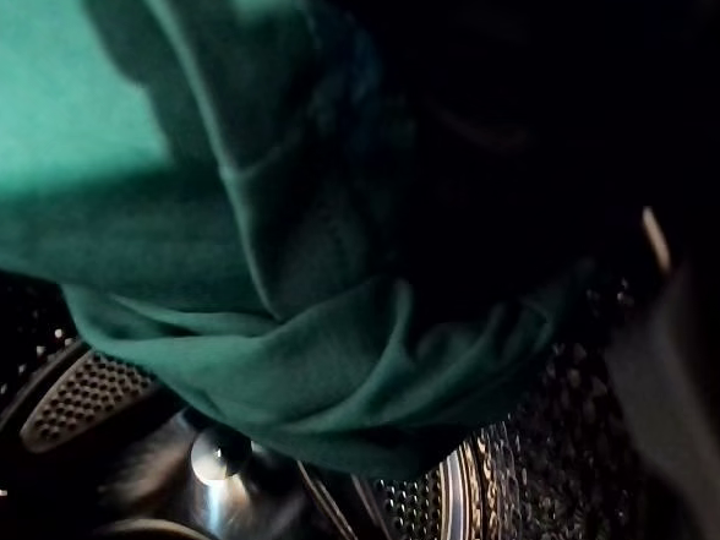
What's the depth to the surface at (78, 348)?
Roughly 46.4 cm.
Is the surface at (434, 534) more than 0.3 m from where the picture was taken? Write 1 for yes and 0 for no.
1
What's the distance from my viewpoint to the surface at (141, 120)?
Roughly 4.8 cm.
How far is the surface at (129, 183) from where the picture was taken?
Roughly 5.1 cm.
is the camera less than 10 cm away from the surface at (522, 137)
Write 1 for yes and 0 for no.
1
